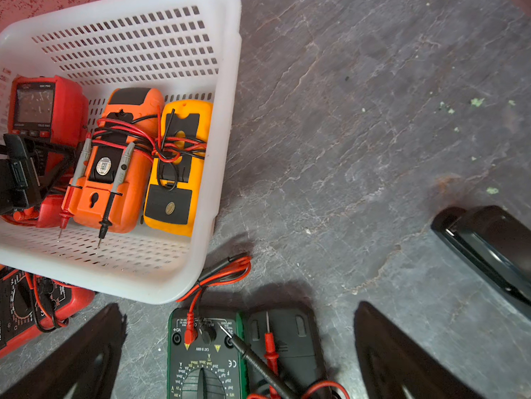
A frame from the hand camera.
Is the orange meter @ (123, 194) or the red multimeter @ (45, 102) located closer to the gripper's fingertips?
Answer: The orange meter
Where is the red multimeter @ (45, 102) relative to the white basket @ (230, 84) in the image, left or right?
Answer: Left
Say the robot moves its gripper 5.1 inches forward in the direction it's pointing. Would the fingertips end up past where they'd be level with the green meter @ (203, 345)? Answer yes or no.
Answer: Yes
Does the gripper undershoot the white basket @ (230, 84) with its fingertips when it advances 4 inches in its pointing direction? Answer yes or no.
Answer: Yes
